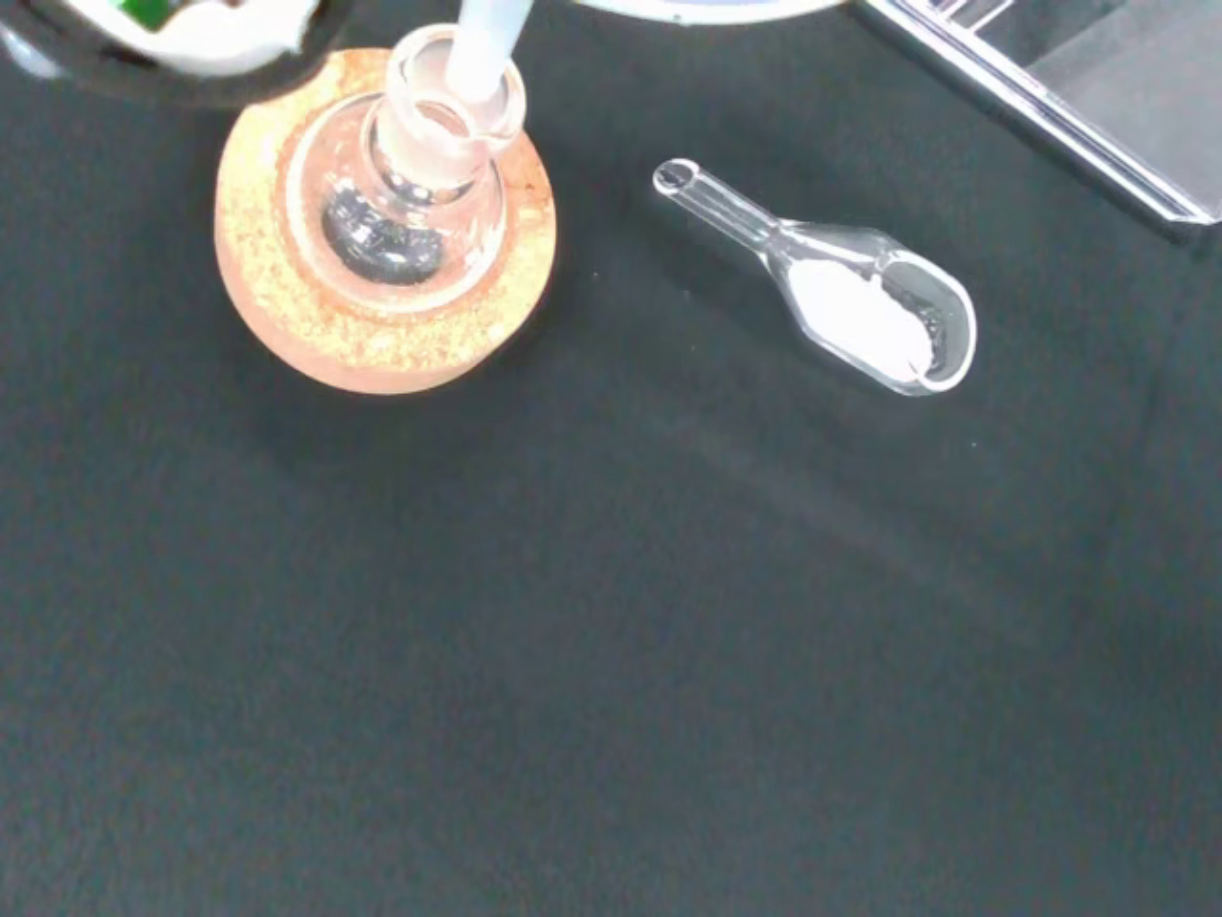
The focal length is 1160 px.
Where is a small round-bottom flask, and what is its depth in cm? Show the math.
Location: (388, 218)
Edge pixels: (340, 54), (426, 386)
Size in the image = √((426 - 340)² + (386 - 54)²) = 343 px
True size ≈ 8.0 cm
Depth = focal length · true size / size in the image = 1160 · 8.0 / 343 = 27.1 cm
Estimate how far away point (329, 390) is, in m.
0.291
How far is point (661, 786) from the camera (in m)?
0.309
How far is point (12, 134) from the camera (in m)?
0.273
